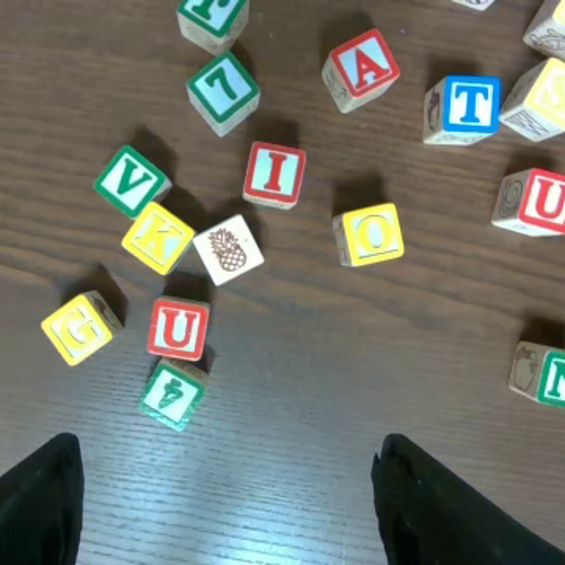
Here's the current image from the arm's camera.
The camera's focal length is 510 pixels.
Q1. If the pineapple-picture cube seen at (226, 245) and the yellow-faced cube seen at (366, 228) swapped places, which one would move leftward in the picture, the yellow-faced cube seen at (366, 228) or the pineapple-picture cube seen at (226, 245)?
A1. The yellow-faced cube.

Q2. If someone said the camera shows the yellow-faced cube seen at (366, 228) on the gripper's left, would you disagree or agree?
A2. Disagree.

